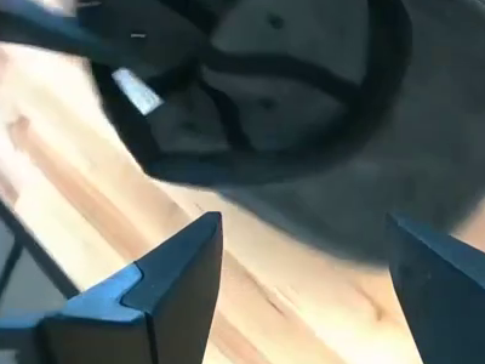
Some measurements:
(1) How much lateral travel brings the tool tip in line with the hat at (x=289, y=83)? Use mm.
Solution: For the hat at (x=289, y=83): 2 mm left.
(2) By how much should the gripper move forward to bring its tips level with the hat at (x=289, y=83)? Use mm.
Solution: 156 mm along the approach axis.
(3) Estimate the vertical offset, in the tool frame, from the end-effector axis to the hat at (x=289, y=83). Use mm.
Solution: I'd say 17 mm up.
